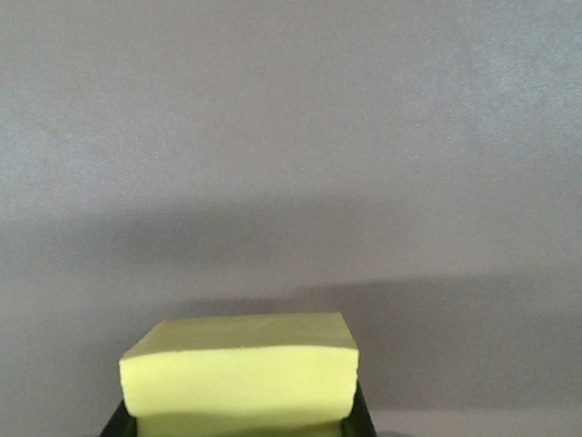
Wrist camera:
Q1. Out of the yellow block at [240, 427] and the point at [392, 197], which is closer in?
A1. the yellow block at [240, 427]

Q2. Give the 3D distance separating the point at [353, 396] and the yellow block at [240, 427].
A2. 31 mm

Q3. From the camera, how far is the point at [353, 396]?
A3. 139 mm

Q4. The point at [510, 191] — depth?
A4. 224 mm

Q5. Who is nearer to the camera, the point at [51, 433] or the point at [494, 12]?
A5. the point at [494, 12]

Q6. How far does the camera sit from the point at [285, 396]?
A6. 129 mm

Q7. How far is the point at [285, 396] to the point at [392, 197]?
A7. 126 mm

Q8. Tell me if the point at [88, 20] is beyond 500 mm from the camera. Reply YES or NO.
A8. NO

